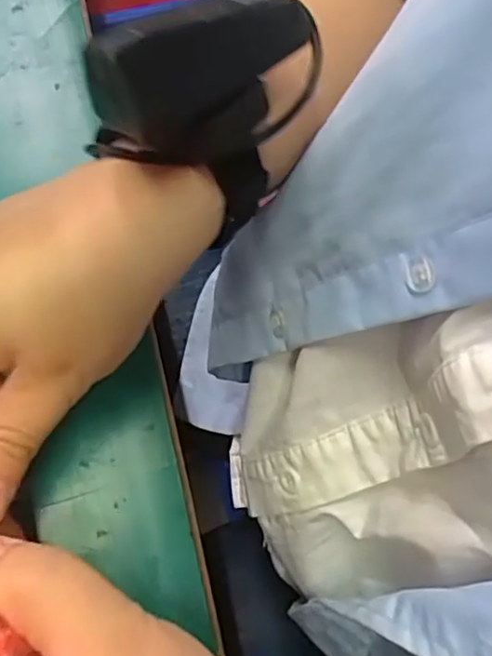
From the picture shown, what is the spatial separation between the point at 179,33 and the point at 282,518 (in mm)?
204

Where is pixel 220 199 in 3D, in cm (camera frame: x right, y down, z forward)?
(-1.0, -4.5, 21.2)

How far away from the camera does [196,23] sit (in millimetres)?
174

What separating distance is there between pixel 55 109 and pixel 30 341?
17.3 centimetres

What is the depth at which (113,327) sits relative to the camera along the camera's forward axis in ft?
0.66

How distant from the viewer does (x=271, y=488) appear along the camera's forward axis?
284 mm

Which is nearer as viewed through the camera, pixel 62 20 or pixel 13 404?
pixel 13 404

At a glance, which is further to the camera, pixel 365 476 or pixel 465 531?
pixel 365 476

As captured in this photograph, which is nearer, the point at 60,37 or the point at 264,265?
the point at 264,265

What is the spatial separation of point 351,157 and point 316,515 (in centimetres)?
14.8

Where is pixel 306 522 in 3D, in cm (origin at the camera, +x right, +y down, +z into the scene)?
(2.3, 8.0, 27.7)

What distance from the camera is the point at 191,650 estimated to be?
17.6cm

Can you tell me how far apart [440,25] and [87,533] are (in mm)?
205

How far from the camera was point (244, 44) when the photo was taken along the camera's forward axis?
0.609 feet

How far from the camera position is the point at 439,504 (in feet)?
0.78

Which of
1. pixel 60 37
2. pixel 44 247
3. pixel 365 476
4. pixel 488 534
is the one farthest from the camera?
pixel 60 37

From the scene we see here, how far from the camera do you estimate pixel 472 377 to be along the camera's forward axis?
18.5cm

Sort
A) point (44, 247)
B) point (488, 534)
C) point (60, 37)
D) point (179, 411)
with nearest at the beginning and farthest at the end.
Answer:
1. point (44, 247)
2. point (488, 534)
3. point (60, 37)
4. point (179, 411)

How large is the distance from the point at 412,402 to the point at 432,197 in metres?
0.08

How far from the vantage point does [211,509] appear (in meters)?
0.37

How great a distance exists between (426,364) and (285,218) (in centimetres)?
8.4

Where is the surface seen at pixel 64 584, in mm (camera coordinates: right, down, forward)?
(-50, 69, 172)

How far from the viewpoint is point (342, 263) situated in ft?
0.76
